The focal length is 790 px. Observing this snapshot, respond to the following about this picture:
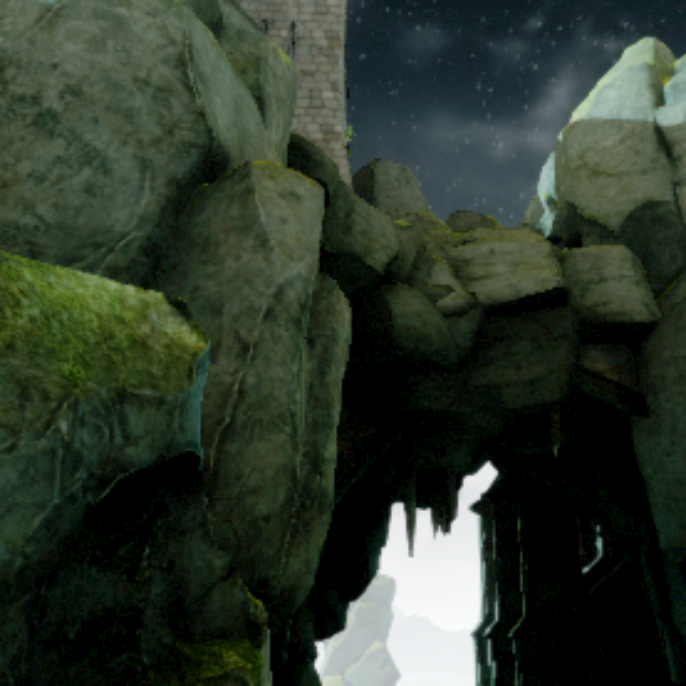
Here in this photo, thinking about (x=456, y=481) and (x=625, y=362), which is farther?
(x=456, y=481)

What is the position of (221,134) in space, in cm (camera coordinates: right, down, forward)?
(-168, -298, 1100)

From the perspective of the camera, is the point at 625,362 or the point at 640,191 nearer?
the point at 625,362

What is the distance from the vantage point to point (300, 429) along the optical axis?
990 cm

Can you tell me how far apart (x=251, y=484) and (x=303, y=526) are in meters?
1.82

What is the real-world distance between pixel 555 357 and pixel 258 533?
540 inches

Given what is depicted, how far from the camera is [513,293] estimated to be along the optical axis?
20513 mm

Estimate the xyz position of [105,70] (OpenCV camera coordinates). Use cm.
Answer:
(-310, -362, 1028)

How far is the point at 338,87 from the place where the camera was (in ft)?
83.2

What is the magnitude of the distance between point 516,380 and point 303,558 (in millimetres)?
11581

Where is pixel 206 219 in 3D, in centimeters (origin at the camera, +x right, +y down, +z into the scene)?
(-174, -166, 1027)

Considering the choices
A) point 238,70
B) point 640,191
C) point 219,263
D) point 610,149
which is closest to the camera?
point 219,263

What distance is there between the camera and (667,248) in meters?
22.2

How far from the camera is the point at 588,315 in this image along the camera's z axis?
69.7 feet

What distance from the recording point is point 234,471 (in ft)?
29.9

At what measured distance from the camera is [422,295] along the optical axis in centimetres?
2012

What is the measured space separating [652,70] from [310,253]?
1981cm

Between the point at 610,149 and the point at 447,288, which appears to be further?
the point at 610,149

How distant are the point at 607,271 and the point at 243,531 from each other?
606 inches

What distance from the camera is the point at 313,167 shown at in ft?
51.4

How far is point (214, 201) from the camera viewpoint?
10.4m

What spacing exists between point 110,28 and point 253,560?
23.3ft

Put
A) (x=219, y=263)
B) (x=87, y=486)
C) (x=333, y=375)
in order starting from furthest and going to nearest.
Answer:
(x=333, y=375) > (x=219, y=263) > (x=87, y=486)
